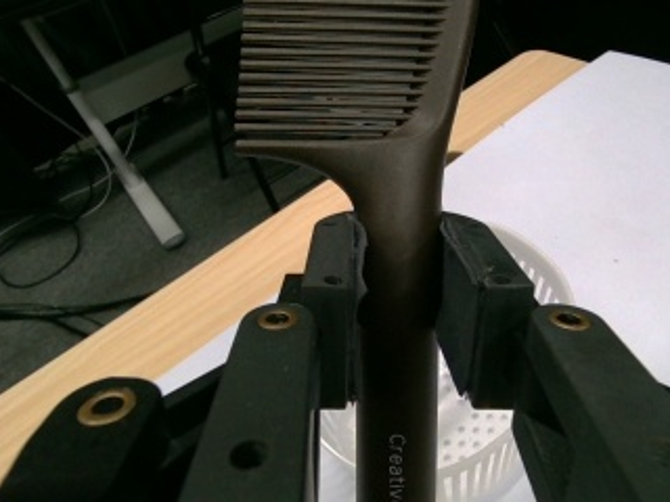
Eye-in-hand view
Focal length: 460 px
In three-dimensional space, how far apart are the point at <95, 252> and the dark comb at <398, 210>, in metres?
1.579 metres
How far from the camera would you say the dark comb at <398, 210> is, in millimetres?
90 millimetres
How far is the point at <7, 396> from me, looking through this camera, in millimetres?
370 millimetres
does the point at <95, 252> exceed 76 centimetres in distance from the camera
Yes
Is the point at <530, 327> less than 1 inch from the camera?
No
